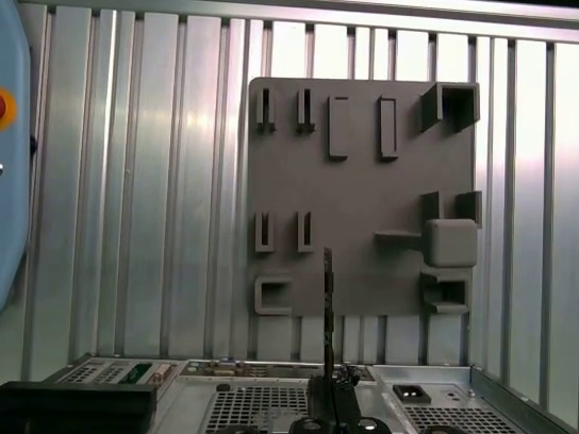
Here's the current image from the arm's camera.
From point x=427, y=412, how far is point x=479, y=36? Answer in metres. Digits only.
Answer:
0.347
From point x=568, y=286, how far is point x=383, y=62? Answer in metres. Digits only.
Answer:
0.279
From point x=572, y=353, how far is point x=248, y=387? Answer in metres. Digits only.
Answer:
0.311
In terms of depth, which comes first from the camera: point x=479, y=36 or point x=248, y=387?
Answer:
point x=248, y=387
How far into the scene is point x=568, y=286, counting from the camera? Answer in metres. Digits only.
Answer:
0.392
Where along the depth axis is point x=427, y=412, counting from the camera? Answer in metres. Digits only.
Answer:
0.310
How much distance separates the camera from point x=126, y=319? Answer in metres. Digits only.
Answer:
0.381
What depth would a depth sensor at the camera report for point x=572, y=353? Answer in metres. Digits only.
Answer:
0.389
